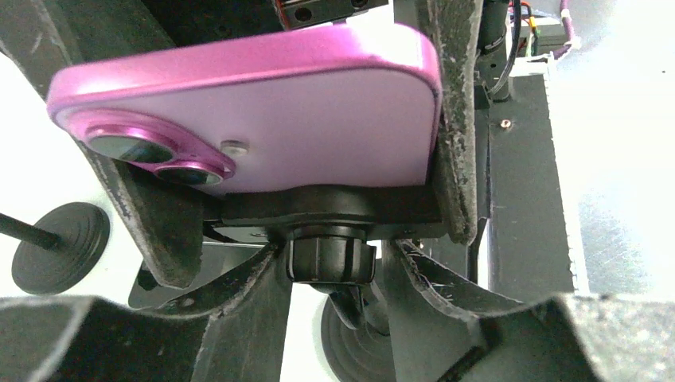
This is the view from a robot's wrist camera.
- Is the purple phone at (282, 111) left or right of the gripper, and by how much, in meters?
- It's 0.008 metres left.
- What is the distance between the camera and the purple phone at (282, 111), in meters?
- I'd estimate 0.062 metres.
